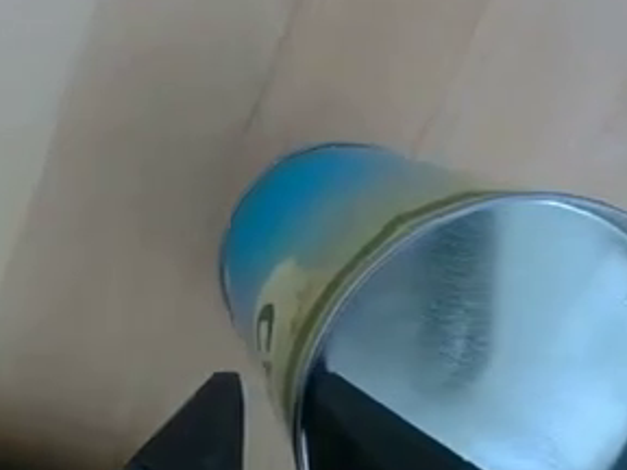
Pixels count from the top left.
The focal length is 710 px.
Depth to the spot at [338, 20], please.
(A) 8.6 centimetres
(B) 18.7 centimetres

(B)

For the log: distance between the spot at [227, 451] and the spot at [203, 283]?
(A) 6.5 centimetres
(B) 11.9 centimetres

(B)

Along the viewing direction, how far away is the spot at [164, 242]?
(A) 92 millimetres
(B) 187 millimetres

(B)

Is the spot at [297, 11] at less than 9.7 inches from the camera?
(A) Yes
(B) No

(A)

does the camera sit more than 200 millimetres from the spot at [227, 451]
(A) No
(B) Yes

(A)

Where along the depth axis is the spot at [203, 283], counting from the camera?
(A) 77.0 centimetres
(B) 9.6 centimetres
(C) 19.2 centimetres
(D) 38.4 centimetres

(C)

